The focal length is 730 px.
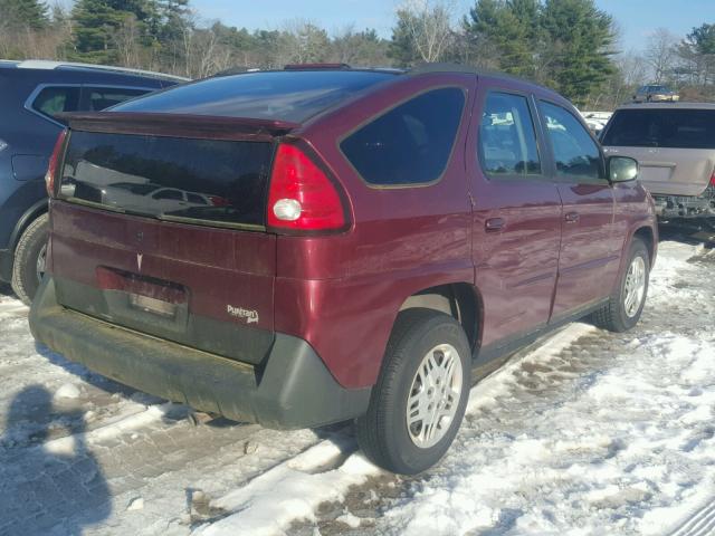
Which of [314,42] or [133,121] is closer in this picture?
[133,121]

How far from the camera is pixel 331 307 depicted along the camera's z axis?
9.11ft

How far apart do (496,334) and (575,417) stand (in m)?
0.75

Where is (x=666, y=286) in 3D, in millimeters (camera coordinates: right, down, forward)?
(3200, 191, 7531)

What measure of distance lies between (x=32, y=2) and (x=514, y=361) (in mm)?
47958

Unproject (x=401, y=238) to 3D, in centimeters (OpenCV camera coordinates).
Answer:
(19, -12, 305)

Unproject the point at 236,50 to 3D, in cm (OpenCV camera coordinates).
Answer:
(-768, -1377, 4606)

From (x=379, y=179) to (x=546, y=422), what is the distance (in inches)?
72.9

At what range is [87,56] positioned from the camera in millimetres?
36688

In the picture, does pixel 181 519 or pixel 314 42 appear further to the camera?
pixel 314 42

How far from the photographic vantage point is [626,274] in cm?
559

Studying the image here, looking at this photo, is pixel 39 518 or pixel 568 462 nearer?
pixel 39 518

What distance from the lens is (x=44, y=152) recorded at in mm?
5277

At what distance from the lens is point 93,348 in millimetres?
3270

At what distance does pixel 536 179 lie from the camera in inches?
162

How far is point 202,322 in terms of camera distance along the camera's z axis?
118 inches

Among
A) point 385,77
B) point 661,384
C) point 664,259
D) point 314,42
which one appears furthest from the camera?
point 314,42

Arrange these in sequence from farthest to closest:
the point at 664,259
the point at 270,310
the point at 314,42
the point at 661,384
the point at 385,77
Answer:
the point at 314,42
the point at 664,259
the point at 661,384
the point at 385,77
the point at 270,310

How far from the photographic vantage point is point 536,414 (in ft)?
13.6

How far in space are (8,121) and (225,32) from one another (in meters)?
48.6

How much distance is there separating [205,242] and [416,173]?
97cm

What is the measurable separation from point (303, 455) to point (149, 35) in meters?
39.9

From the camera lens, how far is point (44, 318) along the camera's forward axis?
11.6 ft
